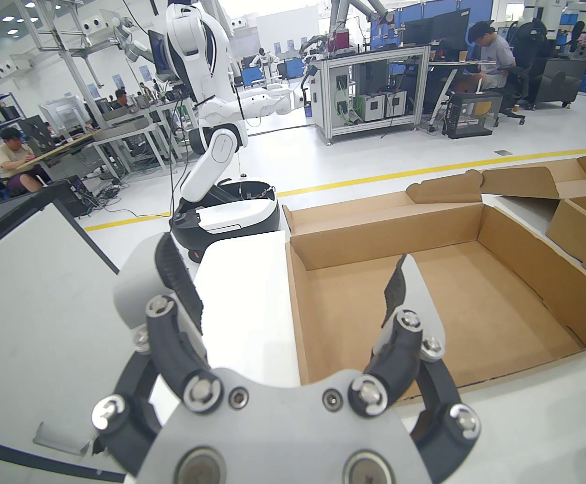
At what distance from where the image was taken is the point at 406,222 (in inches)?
13.83

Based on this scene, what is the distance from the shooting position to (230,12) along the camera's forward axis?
3.899 metres

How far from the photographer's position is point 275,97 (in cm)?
96.2

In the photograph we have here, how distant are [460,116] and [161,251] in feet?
11.128

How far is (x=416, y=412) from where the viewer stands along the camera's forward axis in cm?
20.5

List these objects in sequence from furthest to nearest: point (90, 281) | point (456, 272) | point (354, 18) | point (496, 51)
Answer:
point (354, 18), point (496, 51), point (90, 281), point (456, 272)

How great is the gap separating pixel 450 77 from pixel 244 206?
114.02 inches

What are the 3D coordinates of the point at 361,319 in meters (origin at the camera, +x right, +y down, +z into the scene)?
(0.089, 0.102, 0.290)

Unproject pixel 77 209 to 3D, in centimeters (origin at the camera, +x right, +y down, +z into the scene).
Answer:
(-266.6, -40.0, 251.1)

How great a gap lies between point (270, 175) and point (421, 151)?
64.42 inches

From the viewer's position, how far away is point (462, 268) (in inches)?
12.98

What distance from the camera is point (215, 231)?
1.318 m

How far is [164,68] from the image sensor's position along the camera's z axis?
37.42 inches

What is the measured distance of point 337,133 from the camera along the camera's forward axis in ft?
9.412

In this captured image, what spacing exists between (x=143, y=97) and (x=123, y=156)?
3.324 ft

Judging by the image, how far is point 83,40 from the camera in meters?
2.786

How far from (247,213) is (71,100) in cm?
397.4

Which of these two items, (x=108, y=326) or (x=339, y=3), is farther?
(x=339, y=3)

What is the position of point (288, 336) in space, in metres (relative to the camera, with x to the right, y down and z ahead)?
(-0.006, 0.128, 0.298)

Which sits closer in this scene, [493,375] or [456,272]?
[493,375]

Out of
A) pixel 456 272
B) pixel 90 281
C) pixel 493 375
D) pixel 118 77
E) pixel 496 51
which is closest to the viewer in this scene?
pixel 493 375

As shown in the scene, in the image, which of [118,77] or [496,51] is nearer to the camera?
[496,51]

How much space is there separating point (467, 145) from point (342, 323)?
2954 millimetres
